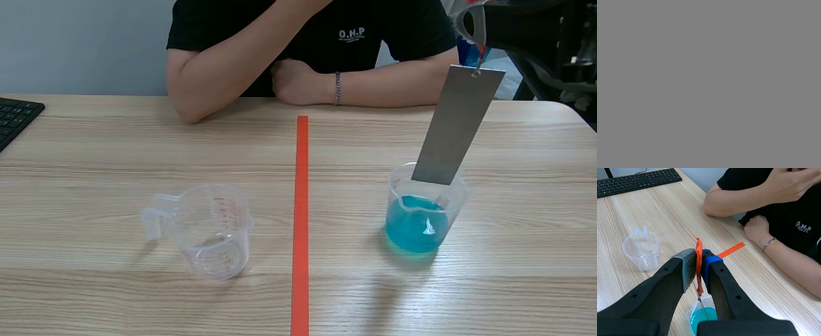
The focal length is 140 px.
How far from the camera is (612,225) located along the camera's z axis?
1.659 ft

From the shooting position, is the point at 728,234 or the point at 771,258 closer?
the point at 771,258

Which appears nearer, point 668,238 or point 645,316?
point 645,316

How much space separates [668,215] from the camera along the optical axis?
0.56 metres

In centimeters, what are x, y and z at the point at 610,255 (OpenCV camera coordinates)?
(-32.2, 1.4, 43.1)

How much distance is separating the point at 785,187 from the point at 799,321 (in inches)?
13.92

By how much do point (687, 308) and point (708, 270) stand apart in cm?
29.8

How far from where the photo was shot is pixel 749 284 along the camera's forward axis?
419 millimetres

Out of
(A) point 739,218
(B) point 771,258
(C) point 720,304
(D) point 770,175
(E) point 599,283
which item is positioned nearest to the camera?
(C) point 720,304

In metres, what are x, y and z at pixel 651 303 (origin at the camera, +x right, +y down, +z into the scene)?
(-0.029, 0.026, 0.066)

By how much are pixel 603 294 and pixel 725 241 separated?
401 mm

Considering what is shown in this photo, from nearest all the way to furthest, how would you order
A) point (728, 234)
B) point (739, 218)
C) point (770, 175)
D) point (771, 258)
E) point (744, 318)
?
point (744, 318)
point (770, 175)
point (771, 258)
point (728, 234)
point (739, 218)

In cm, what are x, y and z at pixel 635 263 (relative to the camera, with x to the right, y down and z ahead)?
(-20.5, 3.3, 36.9)

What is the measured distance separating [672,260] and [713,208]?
45.4cm

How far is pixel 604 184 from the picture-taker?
2.011ft

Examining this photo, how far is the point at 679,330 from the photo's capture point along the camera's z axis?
12.96 inches

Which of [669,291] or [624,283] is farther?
[624,283]

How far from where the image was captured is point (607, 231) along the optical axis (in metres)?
0.48

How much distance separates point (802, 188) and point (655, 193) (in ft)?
1.93

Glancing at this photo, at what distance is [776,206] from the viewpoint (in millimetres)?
468

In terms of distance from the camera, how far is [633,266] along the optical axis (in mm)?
416

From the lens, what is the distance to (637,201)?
0.60 meters

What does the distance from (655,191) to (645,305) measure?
710mm
